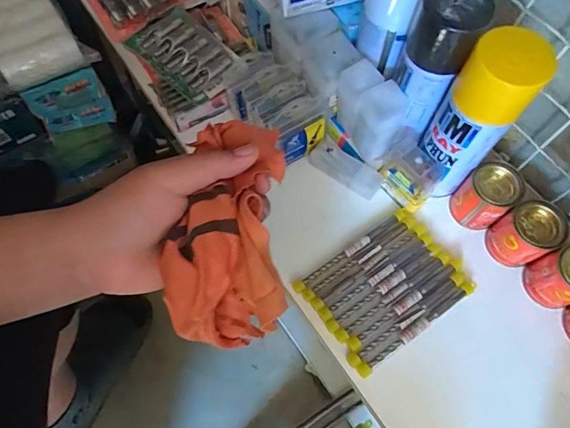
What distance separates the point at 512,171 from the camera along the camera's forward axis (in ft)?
1.476

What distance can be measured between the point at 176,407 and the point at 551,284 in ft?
1.972

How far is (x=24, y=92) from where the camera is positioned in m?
0.504

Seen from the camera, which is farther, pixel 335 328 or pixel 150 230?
pixel 335 328

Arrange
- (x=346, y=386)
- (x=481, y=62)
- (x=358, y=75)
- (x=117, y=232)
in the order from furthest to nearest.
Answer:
1. (x=346, y=386)
2. (x=358, y=75)
3. (x=481, y=62)
4. (x=117, y=232)

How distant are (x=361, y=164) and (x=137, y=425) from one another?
22.51 inches

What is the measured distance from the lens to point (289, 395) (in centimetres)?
73.6

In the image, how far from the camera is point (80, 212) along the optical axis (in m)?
0.254

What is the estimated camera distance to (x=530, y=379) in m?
0.455

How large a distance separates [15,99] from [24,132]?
2.17 inches

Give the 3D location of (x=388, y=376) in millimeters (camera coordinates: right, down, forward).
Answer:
(129, 204, 515)

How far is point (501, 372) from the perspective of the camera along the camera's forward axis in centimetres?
47.2

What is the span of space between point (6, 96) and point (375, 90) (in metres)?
0.433

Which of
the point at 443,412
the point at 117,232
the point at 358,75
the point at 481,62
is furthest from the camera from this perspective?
the point at 443,412

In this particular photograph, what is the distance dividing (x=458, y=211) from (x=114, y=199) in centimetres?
37.9

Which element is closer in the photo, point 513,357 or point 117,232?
point 117,232

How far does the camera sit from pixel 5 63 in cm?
48.0

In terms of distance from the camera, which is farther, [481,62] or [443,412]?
[443,412]

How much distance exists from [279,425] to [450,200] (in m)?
0.492

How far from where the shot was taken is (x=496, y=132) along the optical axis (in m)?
0.381

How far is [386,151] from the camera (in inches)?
19.46

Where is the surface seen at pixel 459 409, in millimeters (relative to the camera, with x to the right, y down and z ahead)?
(201, 226, 474)

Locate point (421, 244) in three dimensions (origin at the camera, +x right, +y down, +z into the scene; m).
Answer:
(0.157, 0.034, 0.471)
